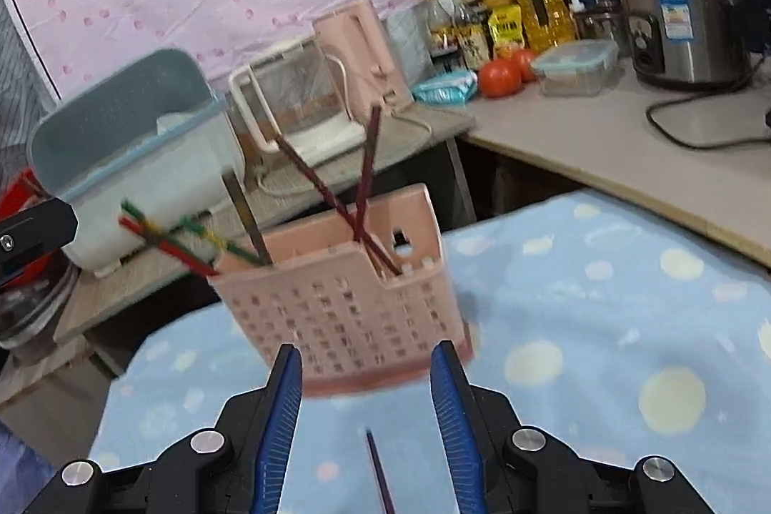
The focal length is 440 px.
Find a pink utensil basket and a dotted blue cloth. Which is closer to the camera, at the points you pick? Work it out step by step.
Pink utensil basket: at (364, 327), depth: about 34.9 cm
Dotted blue cloth: at (634, 340), depth: about 29.9 cm
Compare the depths: 29.9 < 34.9
Answer: dotted blue cloth
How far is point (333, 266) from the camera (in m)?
0.317
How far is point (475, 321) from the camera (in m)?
0.406
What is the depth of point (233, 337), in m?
0.529
